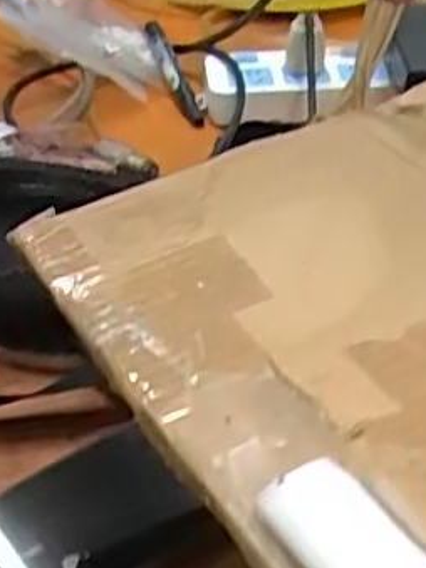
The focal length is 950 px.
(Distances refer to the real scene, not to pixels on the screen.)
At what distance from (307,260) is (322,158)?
7.4 cm

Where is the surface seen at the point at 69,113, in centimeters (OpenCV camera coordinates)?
(-10.6, -12.5, 71.2)

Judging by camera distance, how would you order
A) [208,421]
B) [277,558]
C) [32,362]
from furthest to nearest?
[32,362]
[208,421]
[277,558]

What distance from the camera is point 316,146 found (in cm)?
41.0

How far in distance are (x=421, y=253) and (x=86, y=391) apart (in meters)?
0.204

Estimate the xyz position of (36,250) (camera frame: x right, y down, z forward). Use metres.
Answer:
(-0.068, -0.013, 0.366)

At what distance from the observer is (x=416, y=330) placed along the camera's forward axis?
0.305m

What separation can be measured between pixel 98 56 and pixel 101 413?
364 mm

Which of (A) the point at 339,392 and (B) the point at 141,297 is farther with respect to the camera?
(B) the point at 141,297

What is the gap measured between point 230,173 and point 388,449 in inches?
6.55

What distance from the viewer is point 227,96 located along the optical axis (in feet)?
2.372

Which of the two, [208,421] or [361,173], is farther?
[361,173]

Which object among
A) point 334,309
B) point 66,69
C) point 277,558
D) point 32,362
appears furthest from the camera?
point 66,69

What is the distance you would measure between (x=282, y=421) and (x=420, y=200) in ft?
0.451

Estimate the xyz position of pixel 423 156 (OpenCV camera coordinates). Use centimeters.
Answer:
(8.6, -5.1, 40.1)

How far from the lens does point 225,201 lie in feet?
1.234

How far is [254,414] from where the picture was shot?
275 mm

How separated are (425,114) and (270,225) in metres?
0.110

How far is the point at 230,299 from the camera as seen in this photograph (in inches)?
12.86

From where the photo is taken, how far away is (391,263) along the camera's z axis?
1.103ft

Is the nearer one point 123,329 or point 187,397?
point 187,397

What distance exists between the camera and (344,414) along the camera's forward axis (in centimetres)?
27.6

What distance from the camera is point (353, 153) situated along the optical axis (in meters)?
0.398
